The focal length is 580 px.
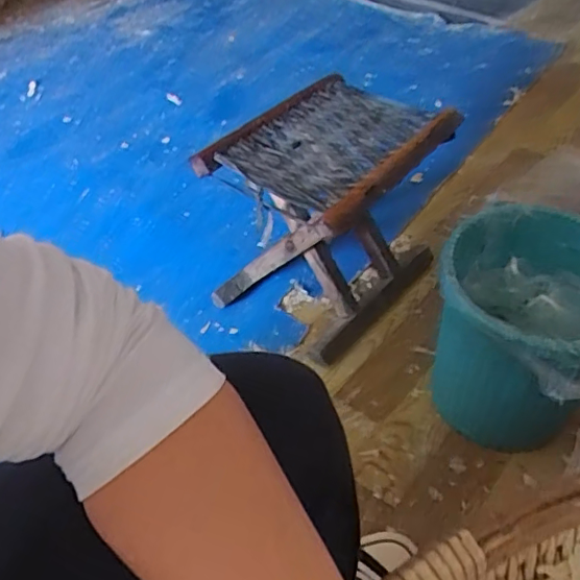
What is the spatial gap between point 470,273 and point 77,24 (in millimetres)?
1868

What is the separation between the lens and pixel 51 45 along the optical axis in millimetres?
1952

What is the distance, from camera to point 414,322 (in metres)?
1.052

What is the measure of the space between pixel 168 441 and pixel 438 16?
80.51 inches

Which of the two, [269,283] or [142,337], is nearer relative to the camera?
[142,337]

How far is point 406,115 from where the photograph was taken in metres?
0.932

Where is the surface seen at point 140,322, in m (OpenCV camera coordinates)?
(-0.069, 0.015, 0.268)

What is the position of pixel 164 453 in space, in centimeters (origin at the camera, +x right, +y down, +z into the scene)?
(-5.3, 6.9, 24.7)

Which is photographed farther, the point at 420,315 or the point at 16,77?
the point at 16,77

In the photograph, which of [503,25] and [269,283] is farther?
[503,25]

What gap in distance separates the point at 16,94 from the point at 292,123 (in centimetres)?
118.9

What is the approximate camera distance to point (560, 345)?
0.637 metres

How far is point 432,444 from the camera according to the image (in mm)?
889

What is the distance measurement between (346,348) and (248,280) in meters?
0.223

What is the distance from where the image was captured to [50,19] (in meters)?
2.088

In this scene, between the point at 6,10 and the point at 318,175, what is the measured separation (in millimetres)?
2039

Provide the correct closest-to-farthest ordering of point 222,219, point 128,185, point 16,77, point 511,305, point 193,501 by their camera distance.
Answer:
point 193,501 < point 511,305 < point 222,219 < point 128,185 < point 16,77

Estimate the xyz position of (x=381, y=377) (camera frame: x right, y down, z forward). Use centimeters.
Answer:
(15.4, 14.7, 98.6)

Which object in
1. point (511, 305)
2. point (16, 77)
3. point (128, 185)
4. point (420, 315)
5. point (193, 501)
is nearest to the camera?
point (193, 501)

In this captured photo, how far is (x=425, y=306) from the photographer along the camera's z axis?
1.059 metres

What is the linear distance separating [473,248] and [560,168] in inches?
15.23

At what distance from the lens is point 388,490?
2.773ft

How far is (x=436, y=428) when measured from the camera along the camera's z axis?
2.960ft
